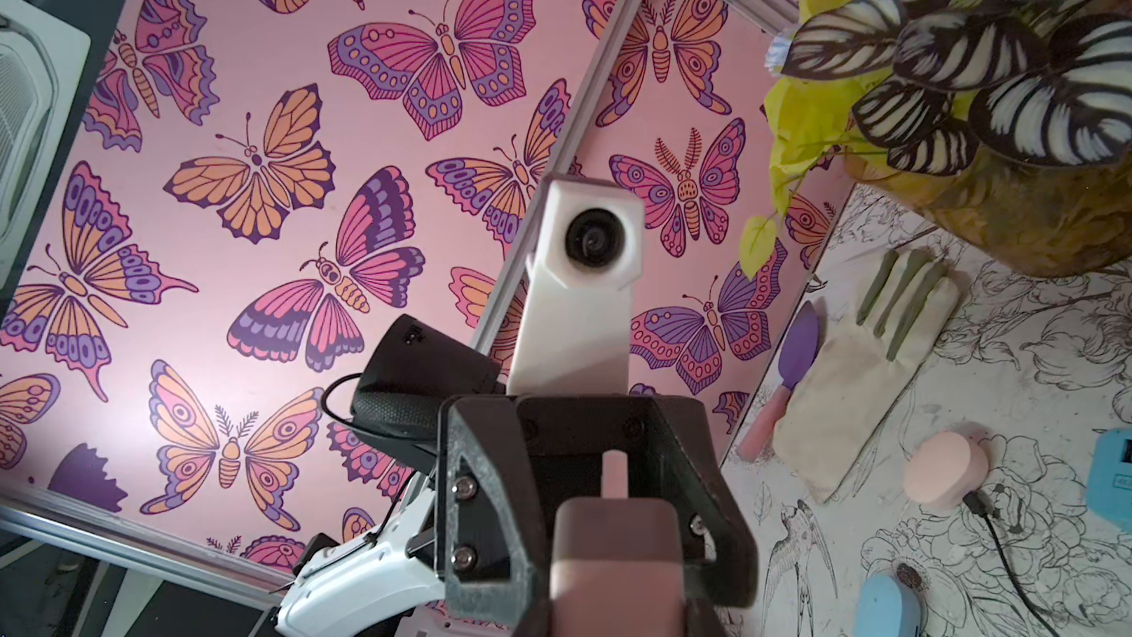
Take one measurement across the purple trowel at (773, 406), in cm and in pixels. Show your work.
Actual size ≈ 19.6 cm
Opposite edges: (750, 461), (815, 311)
Size in the image = √((815 - 750)² + (461 - 311)²) = 163 px
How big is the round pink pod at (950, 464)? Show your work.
Actual size ≈ 5.8 cm
Opposite edges: (915, 501), (973, 442)
Size in the image = √((973 - 915)² + (501 - 442)²) = 83 px
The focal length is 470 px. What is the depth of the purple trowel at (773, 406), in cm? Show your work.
Distance = focal length · actual size / size in the image = 470 · 19.6 / 163 = 56.5 cm
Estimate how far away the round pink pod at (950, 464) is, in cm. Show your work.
Distance = focal length · actual size / size in the image = 470 · 5.8 / 83 = 32.8 cm
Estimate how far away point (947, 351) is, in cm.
42.2
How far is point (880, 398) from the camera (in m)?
0.465
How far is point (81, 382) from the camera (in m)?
0.635
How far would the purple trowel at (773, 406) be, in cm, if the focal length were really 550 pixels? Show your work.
Distance = focal length · actual size / size in the image = 550 · 19.6 / 163 = 66.1 cm
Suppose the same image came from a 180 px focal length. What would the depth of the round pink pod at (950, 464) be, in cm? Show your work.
Distance = focal length · actual size / size in the image = 180 · 5.8 / 83 = 12.6 cm
